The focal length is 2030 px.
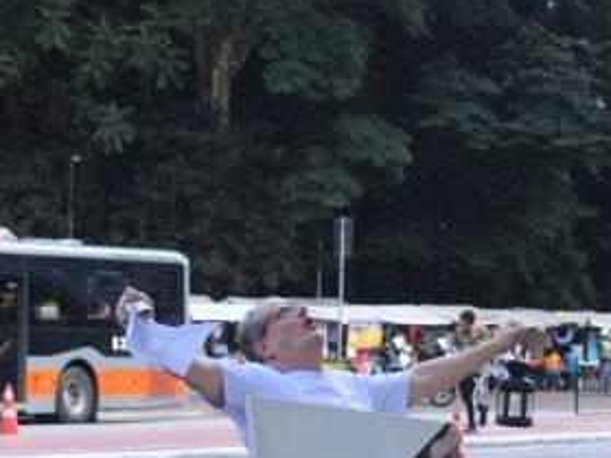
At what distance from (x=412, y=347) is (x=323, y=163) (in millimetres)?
5448

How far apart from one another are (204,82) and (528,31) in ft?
24.3

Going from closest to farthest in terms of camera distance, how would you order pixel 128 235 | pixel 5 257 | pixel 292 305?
pixel 292 305
pixel 5 257
pixel 128 235

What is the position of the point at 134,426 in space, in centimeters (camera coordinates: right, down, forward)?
(-269, 311, 3191)

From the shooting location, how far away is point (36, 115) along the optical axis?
43.7 metres

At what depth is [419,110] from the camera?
1807 inches

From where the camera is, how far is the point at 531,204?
1884 inches

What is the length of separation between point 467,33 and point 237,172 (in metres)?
6.70

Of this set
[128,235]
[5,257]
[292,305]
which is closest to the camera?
[292,305]

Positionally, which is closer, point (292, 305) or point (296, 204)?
point (292, 305)

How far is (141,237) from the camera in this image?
43.3m

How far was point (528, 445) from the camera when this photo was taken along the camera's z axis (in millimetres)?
28466

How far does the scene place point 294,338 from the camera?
18.7 feet

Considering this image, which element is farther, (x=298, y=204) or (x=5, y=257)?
(x=298, y=204)

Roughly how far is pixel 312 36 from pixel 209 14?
222cm

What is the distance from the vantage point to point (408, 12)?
4248 cm

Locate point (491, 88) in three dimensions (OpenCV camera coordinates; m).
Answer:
(4.11, -3.09, 44.79)

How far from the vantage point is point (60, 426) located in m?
32.1

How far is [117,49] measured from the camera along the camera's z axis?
41.5 metres

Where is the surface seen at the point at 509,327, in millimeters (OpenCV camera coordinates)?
(604, 292, 5989)

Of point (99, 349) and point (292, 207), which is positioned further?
point (292, 207)

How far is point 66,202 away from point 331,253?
24.2ft

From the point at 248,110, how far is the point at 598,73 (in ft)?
26.2
